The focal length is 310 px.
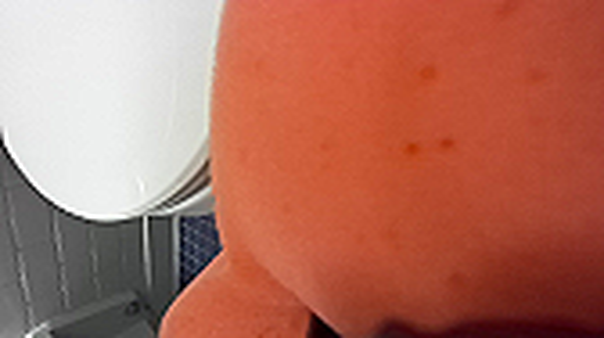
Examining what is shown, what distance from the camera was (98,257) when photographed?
2.980 feet

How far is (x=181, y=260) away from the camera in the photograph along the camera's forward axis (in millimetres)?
1104

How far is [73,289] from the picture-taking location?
0.876 m

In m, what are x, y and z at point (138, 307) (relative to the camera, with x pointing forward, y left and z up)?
(1.036, 0.514, -0.450)

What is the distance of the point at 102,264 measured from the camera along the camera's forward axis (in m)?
0.922

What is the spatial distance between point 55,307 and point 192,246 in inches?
15.26

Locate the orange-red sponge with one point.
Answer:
[404,163]

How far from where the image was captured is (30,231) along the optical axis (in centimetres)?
75.1

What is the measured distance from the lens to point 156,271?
1079 mm

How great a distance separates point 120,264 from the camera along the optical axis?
968 mm

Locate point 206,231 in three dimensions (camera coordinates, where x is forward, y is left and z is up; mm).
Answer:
(985, 272, -189)

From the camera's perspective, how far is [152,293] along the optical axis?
1096mm

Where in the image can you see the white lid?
(109, 98)
